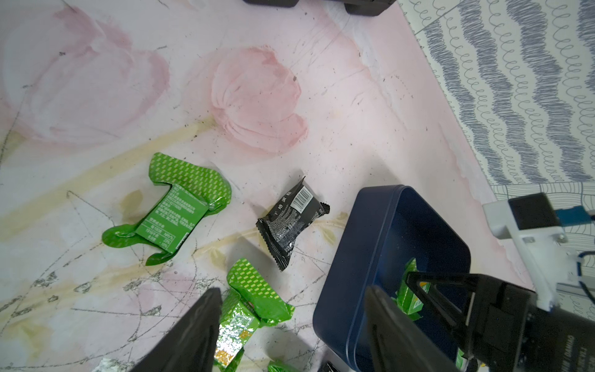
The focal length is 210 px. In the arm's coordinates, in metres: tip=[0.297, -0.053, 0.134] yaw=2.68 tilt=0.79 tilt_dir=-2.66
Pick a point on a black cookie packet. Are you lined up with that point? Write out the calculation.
Black cookie packet: at (298, 208)
Going straight down, the gripper lands at: (229, 256)
Gap right in the image ≈ 0.058 m
Gap up in the image ≈ 0.041 m
Image right, in the arm's axes = (cos(yaw), sin(yaw)) = (cos(2.68), sin(2.68)) = (-0.895, 0.445)
Image up, in the arm's axes = (-sin(yaw), cos(yaw)) = (-0.445, -0.895)
Move = gap right × image right + gap up × image up = 0.058 × (-0.895, 0.445) + 0.041 × (-0.445, -0.895) = (-0.070, -0.011) m
Target = tip + move = (0.297, -0.053) + (-0.070, -0.011) = (0.227, -0.064) m
Distance to move = √((-0.070)² + (-0.011)²) = 0.071 m
Lined up (within 0.02 m)? 0.071 ≥ 0.02, so no
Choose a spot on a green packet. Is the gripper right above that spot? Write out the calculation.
Green packet: at (197, 197)
Going straight down, the gripper lands at: (229, 256)
Gap right in the image ≈ -0.033 m
Gap up in the image ≈ 0.050 m
Image right, in the arm's axes = (cos(yaw), sin(yaw)) = (cos(2.68), sin(2.68)) = (-0.895, 0.445)
Image up, in the arm's axes = (-sin(yaw), cos(yaw)) = (-0.445, -0.895)
Move = gap right × image right + gap up × image up = -0.033 × (-0.895, 0.445) + 0.050 × (-0.445, -0.895) = (0.007, -0.059) m
Target = tip + move = (0.297, -0.053) + (0.007, -0.059) = (0.304, -0.112) m
Distance to move = √(0.007² + (-0.059)²) = 0.059 m
Lined up (within 0.02 m)? 0.059 ≥ 0.02, so no
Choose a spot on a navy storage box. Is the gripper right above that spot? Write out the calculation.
Navy storage box: at (428, 241)
Going straight down, the gripper lands at: (229, 256)
Gap right in the image ≈ 0.320 m
Gap up in the image ≈ -0.006 m, after correcting for the viewing angle (in raw pixels, the point is above the landing spot)
Image right, in the arm's axes = (cos(yaw), sin(yaw)) = (cos(2.68), sin(2.68)) = (-0.895, 0.445)
Image up, in the arm's axes = (-sin(yaw), cos(yaw)) = (-0.445, -0.895)
Move = gap right × image right + gap up × image up = 0.320 × (-0.895, 0.445) + (-0.006) × (-0.445, -0.895) = (-0.284, 0.148) m
Target = tip + move = (0.297, -0.053) + (-0.284, 0.148) = (0.013, 0.095) m
Distance to move = √((-0.284)² + 0.148²) = 0.320 m
Lined up (within 0.02 m)? 0.320 ≥ 0.02, so no
